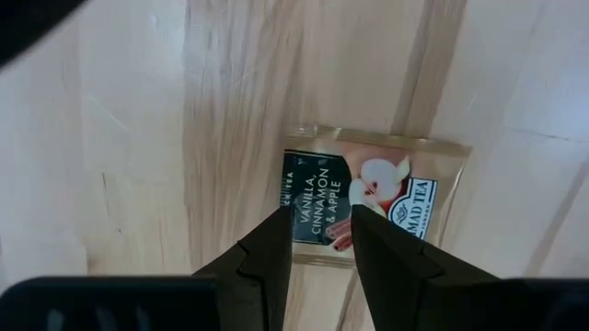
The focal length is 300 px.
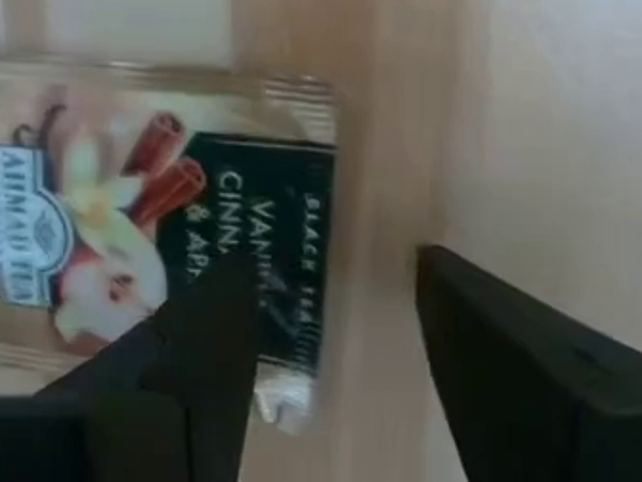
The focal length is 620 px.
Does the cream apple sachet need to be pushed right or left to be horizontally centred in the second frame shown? right
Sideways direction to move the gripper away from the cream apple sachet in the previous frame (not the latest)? left
